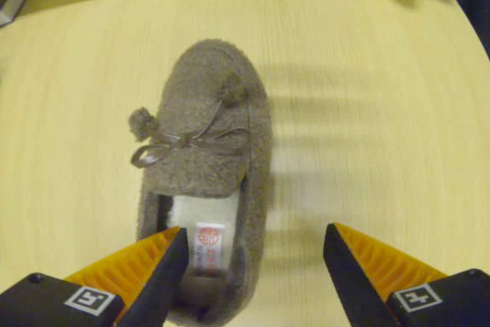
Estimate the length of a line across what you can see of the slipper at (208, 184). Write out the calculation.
Physical size ≈ 7.8 cm
Edges: (142, 189), (266, 181)
Size in the image = √((266 − 142)² + (189 − 181)²) = 124 px
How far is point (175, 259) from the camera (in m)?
0.123
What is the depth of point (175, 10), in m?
0.296
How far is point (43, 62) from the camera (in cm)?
26.8
